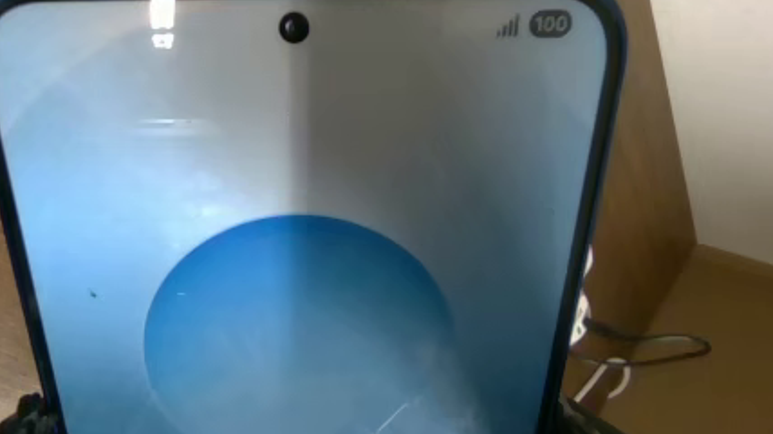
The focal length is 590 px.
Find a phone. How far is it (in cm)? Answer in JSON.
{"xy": [297, 152], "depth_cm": 7.5}
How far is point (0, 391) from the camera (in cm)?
28.5
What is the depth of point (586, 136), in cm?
7.2
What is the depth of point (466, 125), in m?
0.07
